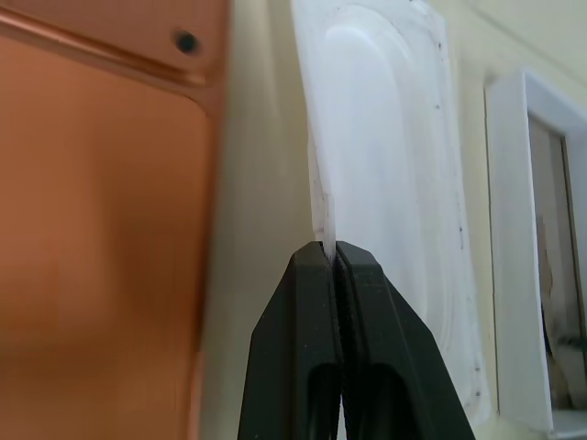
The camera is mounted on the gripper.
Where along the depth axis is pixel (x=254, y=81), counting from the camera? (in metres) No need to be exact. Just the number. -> 0.14
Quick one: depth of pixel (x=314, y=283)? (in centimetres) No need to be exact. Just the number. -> 7
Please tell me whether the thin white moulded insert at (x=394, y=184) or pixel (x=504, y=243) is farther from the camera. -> pixel (x=504, y=243)
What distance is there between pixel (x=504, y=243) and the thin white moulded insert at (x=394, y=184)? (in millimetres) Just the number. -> 97
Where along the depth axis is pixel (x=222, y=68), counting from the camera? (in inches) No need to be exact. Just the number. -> 5
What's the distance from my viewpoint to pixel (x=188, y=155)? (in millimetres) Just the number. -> 116
